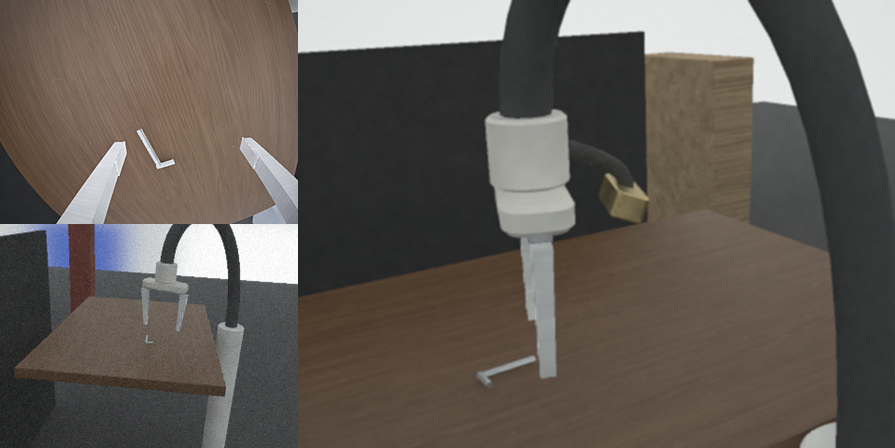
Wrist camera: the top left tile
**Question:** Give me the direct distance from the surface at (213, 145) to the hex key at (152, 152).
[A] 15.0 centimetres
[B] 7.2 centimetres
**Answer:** [B] 7.2 centimetres

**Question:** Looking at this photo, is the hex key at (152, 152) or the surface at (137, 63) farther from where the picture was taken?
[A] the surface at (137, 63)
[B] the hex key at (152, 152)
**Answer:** [B] the hex key at (152, 152)

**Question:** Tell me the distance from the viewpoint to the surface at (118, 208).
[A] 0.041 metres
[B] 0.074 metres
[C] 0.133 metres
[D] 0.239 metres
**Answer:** [D] 0.239 metres

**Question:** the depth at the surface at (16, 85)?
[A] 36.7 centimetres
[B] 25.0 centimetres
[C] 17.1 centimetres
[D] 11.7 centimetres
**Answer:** [C] 17.1 centimetres

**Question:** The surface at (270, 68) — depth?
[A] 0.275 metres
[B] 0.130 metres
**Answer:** [B] 0.130 metres

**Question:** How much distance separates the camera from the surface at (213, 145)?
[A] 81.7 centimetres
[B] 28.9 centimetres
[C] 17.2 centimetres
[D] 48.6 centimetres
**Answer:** [C] 17.2 centimetres

